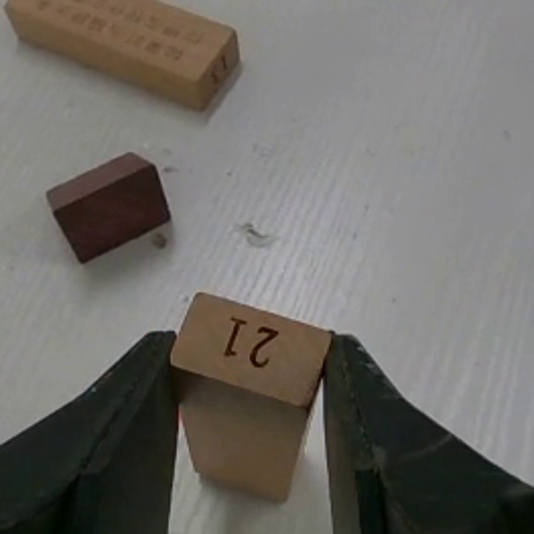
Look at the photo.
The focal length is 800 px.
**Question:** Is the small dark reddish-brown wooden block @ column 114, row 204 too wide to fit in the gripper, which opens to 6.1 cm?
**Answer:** No

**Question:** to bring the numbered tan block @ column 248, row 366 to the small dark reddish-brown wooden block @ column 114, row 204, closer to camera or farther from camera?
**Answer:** farther

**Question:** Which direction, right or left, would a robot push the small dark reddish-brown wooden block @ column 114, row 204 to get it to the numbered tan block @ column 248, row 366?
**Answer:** right

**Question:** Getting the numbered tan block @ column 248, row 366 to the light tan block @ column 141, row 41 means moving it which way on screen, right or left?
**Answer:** left

